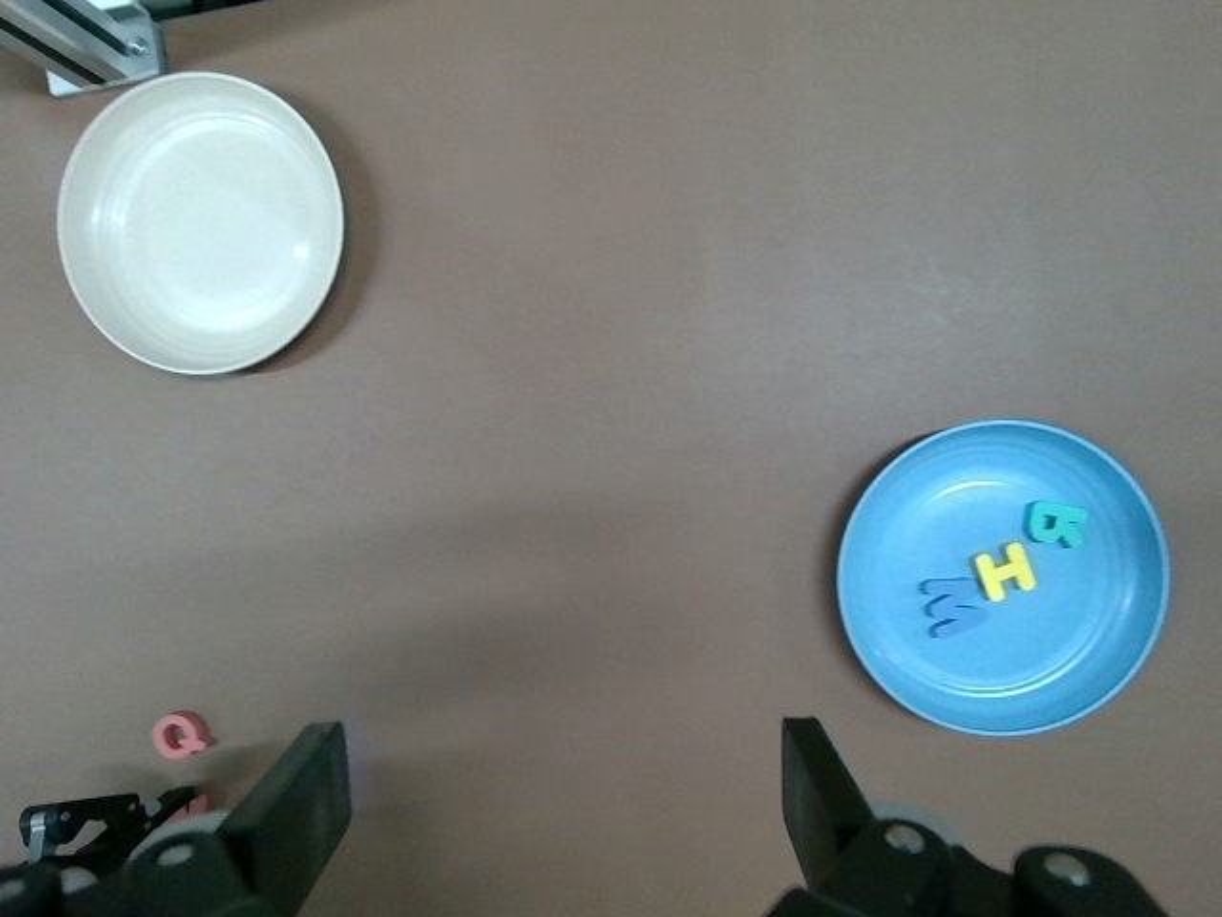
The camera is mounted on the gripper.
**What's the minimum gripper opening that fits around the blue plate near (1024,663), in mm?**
That'd be about 196 mm.

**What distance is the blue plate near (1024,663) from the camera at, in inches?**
That's 18.6 in.

